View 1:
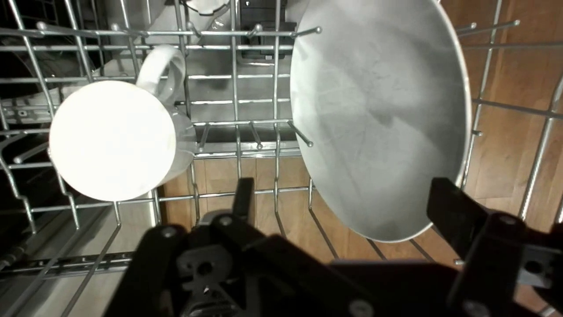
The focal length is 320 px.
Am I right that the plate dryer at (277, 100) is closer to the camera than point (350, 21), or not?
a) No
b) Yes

a

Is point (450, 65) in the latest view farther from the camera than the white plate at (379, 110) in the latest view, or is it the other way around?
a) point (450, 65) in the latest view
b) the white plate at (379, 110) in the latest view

b

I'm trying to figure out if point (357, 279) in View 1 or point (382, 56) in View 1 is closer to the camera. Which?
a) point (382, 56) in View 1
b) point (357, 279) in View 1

b

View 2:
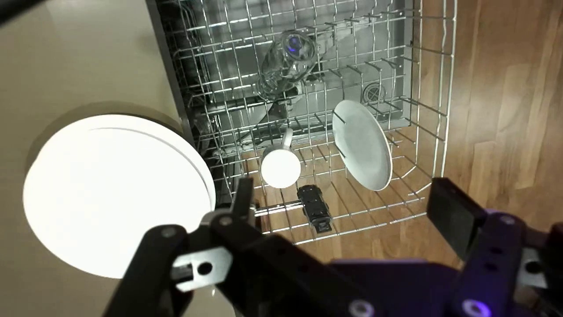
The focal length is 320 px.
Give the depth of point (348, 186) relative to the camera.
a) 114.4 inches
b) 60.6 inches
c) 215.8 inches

b

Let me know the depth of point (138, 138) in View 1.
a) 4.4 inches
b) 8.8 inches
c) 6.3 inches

b

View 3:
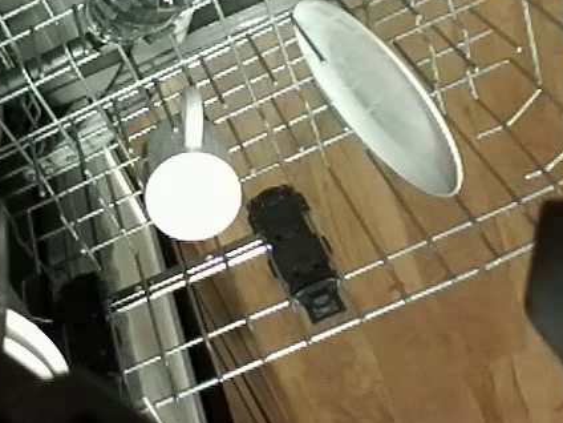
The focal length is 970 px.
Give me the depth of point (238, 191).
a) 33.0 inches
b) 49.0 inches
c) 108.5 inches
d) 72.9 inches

a

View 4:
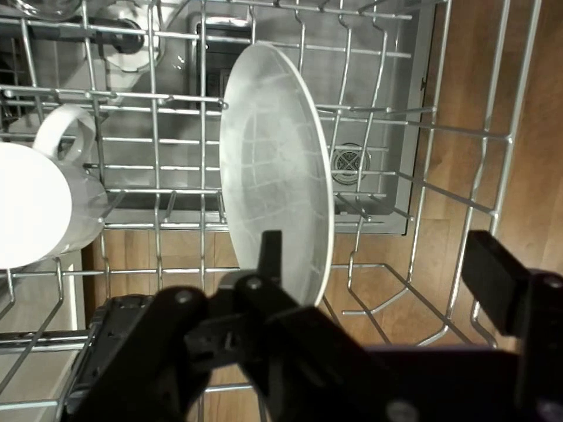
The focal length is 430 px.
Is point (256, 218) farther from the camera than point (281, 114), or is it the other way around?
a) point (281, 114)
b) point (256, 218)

b

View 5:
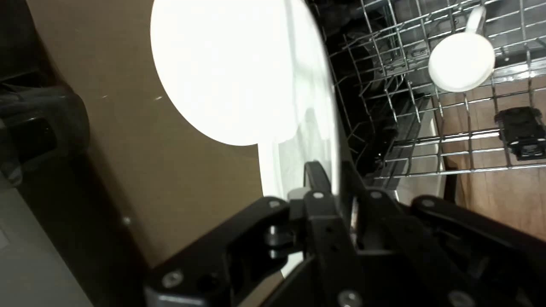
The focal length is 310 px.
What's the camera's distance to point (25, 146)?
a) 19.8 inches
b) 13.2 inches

a

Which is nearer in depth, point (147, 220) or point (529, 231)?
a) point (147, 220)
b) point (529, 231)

a

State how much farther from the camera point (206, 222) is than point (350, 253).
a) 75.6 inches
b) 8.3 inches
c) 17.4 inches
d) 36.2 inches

c

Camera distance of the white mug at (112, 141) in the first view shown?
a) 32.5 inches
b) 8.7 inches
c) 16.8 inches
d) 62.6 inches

b

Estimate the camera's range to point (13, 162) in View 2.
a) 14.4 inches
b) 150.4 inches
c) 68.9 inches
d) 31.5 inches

a

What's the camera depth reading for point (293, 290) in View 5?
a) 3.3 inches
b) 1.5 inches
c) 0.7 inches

a

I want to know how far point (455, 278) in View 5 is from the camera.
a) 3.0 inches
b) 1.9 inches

a

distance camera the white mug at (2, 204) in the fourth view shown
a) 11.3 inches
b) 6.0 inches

a

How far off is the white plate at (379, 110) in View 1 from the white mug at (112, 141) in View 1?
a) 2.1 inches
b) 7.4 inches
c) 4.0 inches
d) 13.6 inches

b

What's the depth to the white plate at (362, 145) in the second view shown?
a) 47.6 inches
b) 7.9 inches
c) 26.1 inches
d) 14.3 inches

c

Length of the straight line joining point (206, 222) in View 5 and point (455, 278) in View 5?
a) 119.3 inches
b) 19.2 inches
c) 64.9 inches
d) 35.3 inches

b

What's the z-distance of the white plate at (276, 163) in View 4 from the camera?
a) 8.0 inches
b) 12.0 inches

b

